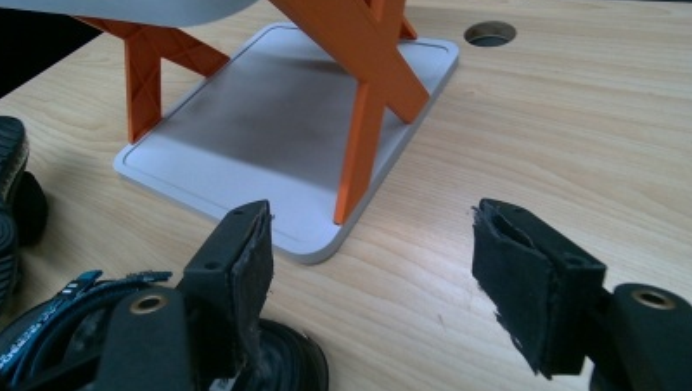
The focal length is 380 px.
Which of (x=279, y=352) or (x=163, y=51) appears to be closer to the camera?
(x=279, y=352)

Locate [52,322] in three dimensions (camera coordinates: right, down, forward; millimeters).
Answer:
(-122, 53, 154)

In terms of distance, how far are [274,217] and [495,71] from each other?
0.771 feet

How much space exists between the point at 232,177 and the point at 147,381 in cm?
26.4

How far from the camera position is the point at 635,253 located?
214mm

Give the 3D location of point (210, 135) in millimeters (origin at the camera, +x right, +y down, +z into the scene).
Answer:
(-124, -54, 342)

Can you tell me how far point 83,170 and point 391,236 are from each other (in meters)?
0.311

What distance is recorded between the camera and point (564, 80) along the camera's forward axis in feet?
1.033

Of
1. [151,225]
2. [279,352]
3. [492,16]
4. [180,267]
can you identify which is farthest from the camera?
[492,16]

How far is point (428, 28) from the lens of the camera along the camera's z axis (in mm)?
405

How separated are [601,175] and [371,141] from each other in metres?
0.156

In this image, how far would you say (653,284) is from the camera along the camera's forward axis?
0.203m

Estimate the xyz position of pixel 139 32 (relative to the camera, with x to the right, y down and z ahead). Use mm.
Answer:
(-179, -141, 322)

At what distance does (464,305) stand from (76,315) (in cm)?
19.1

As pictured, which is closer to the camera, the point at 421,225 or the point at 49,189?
the point at 421,225

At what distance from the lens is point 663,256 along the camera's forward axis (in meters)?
0.211

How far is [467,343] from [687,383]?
0.164 meters

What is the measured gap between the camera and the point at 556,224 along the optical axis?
0.235 m

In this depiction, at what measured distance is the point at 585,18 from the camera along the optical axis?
0.364 meters

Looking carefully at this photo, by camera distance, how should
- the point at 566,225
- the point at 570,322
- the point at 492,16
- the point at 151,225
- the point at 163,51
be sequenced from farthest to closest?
the point at 492,16, the point at 163,51, the point at 151,225, the point at 566,225, the point at 570,322

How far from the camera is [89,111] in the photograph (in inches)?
16.96

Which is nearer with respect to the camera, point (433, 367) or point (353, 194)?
point (433, 367)

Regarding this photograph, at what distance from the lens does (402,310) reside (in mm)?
218
